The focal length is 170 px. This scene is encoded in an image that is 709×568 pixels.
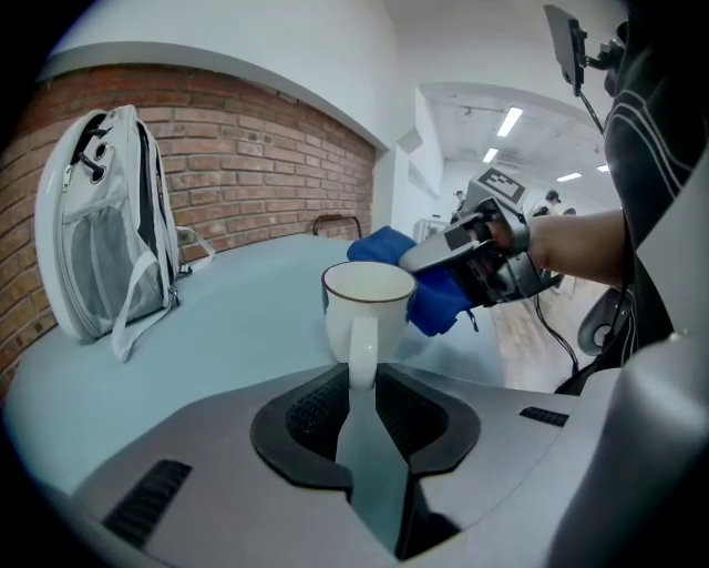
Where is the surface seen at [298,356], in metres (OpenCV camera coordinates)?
(-0.066, 0.083, 0.171)

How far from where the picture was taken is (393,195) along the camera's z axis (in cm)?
138.5

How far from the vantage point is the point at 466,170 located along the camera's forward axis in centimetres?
431.1

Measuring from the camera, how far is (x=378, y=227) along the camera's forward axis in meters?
1.570

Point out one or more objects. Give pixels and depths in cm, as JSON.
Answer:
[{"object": "mug", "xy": [366, 314], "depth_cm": 12.0}]

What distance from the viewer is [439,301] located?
15.8 centimetres

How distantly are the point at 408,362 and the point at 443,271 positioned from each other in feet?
0.347

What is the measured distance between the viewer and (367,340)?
10.2 cm

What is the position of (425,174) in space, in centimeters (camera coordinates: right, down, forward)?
(118.0, -188.4, 251.8)

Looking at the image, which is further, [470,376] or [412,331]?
[412,331]

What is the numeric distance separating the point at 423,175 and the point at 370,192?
1.624m

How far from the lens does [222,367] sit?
140 millimetres

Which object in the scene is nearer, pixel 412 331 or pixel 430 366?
pixel 430 366

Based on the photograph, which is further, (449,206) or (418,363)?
(449,206)

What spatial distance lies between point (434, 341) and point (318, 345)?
0.471 ft

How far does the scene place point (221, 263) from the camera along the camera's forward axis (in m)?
0.413

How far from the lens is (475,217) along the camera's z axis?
14.8 centimetres

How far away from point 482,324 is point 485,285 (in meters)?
0.078
